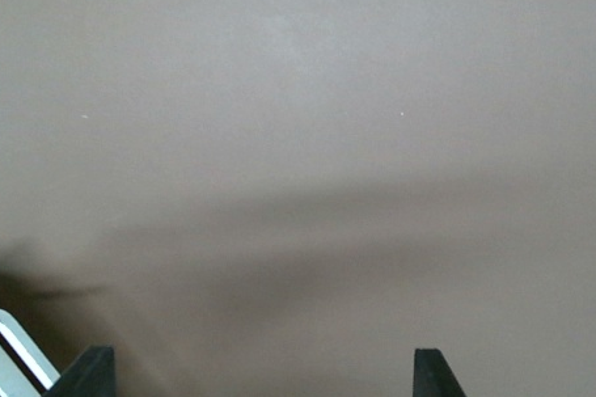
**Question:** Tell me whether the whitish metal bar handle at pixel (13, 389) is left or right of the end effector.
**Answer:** left

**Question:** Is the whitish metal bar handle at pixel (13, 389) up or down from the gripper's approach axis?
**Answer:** down

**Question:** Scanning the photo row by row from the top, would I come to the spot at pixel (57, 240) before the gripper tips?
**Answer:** yes

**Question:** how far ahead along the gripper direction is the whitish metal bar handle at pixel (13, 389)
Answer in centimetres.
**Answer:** 21.2 cm

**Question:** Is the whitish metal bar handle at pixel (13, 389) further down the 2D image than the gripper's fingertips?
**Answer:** yes

